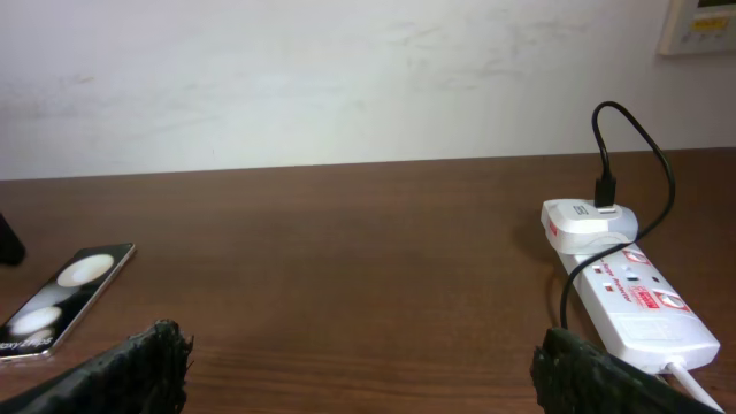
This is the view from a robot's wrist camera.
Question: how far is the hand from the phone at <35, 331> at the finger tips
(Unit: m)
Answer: 0.401 metres away.

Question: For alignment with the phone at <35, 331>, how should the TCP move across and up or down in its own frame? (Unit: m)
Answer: It's 0.306 metres to the left and 0.177 metres down.

